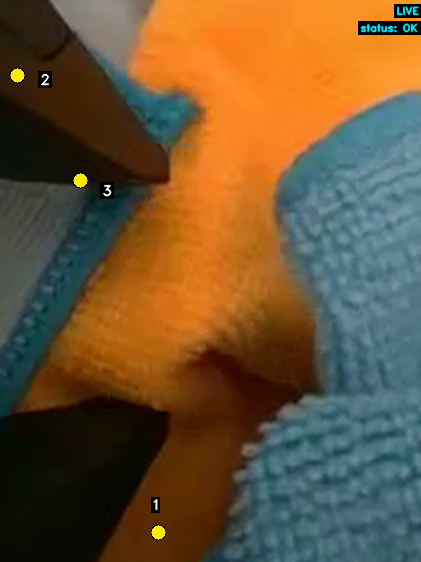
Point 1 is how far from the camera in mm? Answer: 113 mm
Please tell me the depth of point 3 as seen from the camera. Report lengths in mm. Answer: 98 mm
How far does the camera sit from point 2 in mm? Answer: 66 mm
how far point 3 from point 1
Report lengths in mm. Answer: 51 mm
